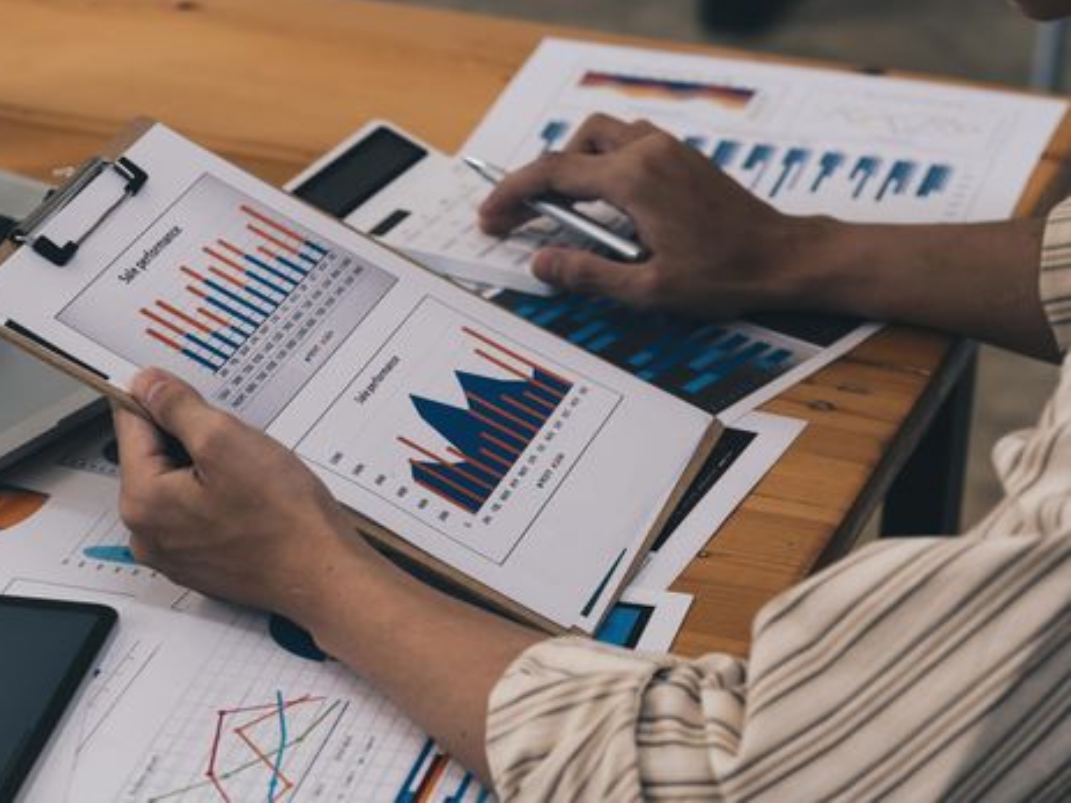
Q1. How far from the camera would you say the clipboard at pixel [119, 396] is? Answer in centimetres.
A1. 111.7 centimeters

Q2. Depth difference? the point at [949, 149] vs. the black clipboard clip at pixel [68, 197]. Answer in centimetres.
A2. 25.3 centimeters

Q3. Which one is farther, camera-wise: the point at [248, 556] or the pen at pixel [567, 216]?
A3. the pen at pixel [567, 216]

Q4. If I'm looking through this camera, how far away is the point at [433, 507]? Answer in centimetres.
A4. 113.8 centimeters

Q5. What depth does the camera see the point at [919, 334] at? Answer in centimetres.
A5. 128.9 centimeters

